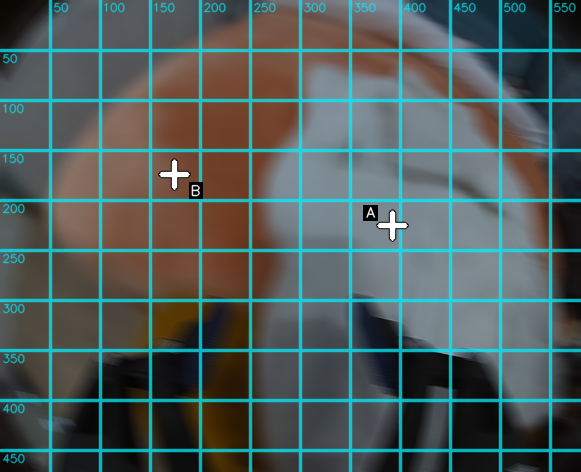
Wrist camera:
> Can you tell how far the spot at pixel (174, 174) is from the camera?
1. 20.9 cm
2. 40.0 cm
1. 20.9 cm
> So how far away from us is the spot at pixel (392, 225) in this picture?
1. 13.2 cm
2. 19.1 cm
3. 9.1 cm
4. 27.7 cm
2. 19.1 cm
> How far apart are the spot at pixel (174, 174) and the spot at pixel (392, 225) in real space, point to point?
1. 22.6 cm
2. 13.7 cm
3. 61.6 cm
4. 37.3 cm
1. 22.6 cm
